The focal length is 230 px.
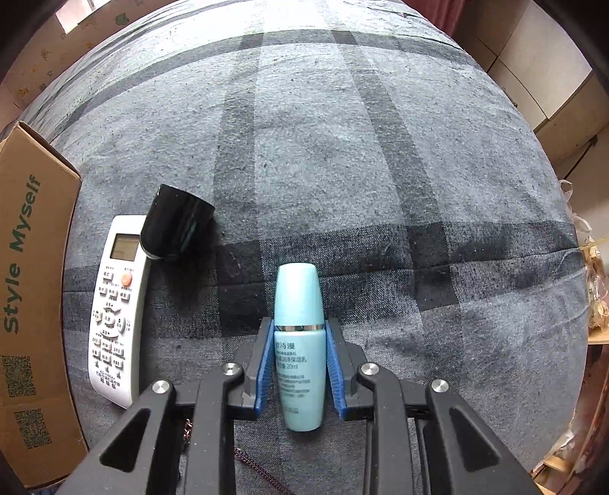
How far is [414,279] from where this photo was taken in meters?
0.123

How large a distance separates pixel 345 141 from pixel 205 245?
0.114 m

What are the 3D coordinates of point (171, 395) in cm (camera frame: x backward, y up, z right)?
(-6.4, -4.6, -4.5)

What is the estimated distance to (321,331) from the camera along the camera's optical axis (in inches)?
4.22

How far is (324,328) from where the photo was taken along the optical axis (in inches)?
4.34

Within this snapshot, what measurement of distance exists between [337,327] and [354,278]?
0.029 m

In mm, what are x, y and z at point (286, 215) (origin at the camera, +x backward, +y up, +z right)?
(-132, 28, -8)

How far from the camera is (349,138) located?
0.472 ft

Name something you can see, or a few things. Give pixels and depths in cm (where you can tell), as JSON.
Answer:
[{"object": "black cup-like cap", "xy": [175, 229], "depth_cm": 10.8}, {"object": "light blue bottle", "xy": [299, 301], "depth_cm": 10.7}, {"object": "dark cord", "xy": [251, 465]}, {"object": "white remote control", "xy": [116, 305], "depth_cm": 11.4}]

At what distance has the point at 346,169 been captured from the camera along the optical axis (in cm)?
13.8

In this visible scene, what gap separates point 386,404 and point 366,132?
0.165 meters

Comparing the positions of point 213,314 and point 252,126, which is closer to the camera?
point 213,314

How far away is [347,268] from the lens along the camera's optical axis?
0.410ft

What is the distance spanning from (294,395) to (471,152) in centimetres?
22.0

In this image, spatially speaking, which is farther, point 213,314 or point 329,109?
point 329,109

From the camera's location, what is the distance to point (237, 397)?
0.227ft

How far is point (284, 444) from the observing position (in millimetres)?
106
